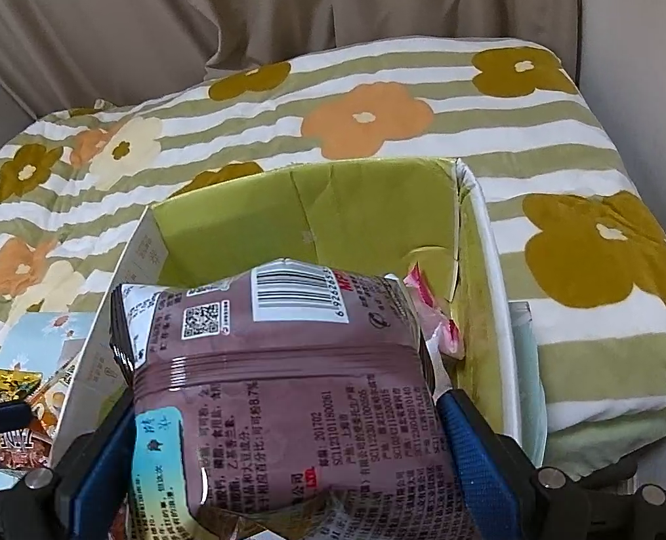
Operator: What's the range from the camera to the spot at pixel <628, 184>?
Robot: 538 mm from the camera.
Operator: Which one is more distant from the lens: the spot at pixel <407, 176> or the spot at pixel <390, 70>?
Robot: the spot at pixel <390, 70>
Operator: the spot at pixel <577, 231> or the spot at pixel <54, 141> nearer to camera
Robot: Closer: the spot at pixel <577, 231>
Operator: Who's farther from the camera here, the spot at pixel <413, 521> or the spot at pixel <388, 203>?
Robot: The spot at pixel <388, 203>, I'd say.
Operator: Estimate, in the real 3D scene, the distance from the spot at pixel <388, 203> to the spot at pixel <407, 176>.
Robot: My estimate is 28 mm.
